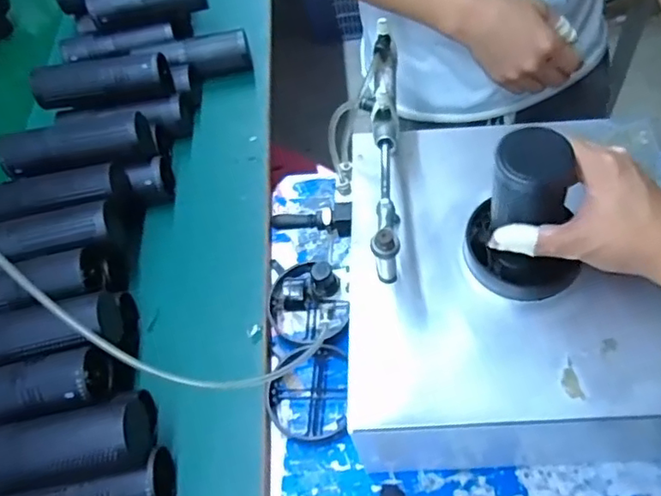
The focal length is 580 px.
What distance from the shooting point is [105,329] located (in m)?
0.58

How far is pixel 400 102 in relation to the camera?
2.403 feet

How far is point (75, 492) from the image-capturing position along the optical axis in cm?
52.9

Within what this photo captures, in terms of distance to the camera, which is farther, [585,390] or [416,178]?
[416,178]

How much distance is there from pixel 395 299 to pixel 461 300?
0.06m

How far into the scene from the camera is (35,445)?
0.53 m

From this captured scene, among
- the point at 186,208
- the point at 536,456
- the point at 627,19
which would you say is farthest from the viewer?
the point at 627,19

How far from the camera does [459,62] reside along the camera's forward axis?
68.3 cm

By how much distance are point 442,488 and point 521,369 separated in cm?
17.9

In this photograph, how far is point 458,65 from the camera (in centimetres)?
68.7

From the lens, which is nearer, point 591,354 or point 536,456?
point 591,354

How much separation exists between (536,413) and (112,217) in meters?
0.48

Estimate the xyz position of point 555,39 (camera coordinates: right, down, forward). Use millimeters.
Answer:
(225, -208, 554)

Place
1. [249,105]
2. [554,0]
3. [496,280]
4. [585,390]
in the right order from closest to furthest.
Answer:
[585,390] < [496,280] < [554,0] < [249,105]

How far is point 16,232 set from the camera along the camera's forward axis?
655 millimetres

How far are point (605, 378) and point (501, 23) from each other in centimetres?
34.8

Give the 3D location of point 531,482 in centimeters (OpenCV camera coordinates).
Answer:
(19.3, 22.5, 53.6)

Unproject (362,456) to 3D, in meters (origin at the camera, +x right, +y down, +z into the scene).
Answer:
(0.032, 0.207, 0.573)

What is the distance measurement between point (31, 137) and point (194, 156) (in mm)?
192

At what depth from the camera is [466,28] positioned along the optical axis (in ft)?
1.89

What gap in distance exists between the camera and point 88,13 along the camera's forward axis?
34.40 inches

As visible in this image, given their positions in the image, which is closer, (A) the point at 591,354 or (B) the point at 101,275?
(A) the point at 591,354

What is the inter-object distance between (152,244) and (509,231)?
466 millimetres
